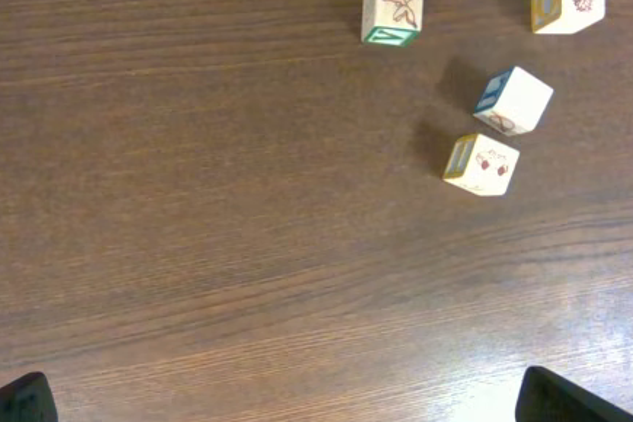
### Quick one: is the cube near (483, 157) under 2 in wide?
yep

